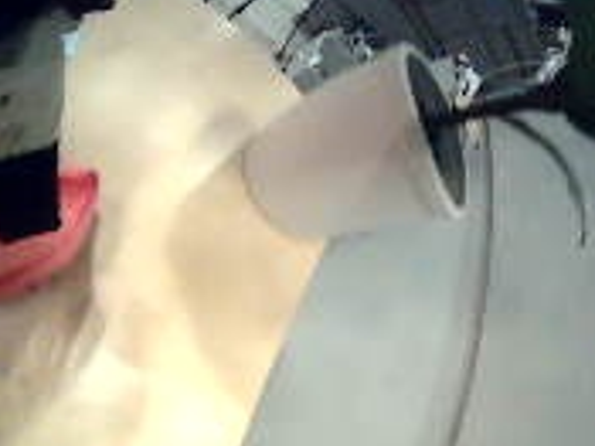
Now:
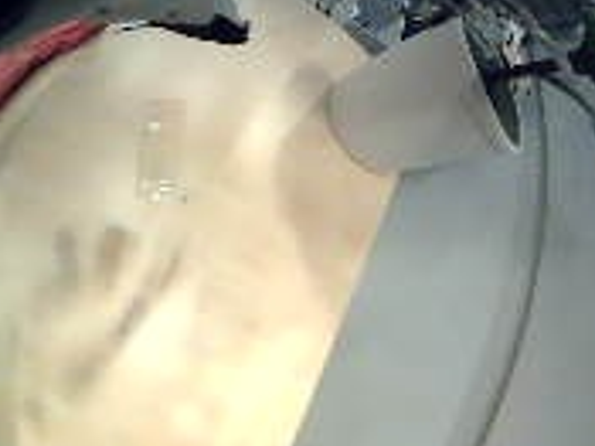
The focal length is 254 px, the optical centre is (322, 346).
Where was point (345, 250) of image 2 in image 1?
[257, 332]
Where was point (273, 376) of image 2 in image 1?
out of view
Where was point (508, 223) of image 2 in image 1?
[449, 280]
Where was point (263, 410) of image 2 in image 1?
out of view
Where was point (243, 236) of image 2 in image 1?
[125, 325]
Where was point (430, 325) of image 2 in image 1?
[369, 388]
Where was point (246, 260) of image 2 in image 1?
[130, 354]
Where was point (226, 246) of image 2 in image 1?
[105, 338]
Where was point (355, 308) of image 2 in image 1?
[292, 368]
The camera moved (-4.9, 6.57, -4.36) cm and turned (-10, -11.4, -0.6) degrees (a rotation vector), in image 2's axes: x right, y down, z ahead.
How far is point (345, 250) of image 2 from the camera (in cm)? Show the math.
In image 1: (257, 332)
Lens distortion: small
With the camera's turn undone = (257, 332) rotated by (10, 11.4, 0.6) degrees = (308, 287)
Parallax in x = 308 - 345 = -37 px
Pixels from centre = 308 - 322 = -14 px
Depth = (focal length · move right - pixels from centre · move ahead) / parallax = (254 · (-4.9) - (-14) · (-4.36)) / (-37) = (-1244.6 - 61.04) / (-37) = -1305.64 / (-37) = 35.3 cm
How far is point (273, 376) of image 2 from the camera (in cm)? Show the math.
In image 1: out of view, so can't triangulate
Estimated depth ≈ 34.0 cm
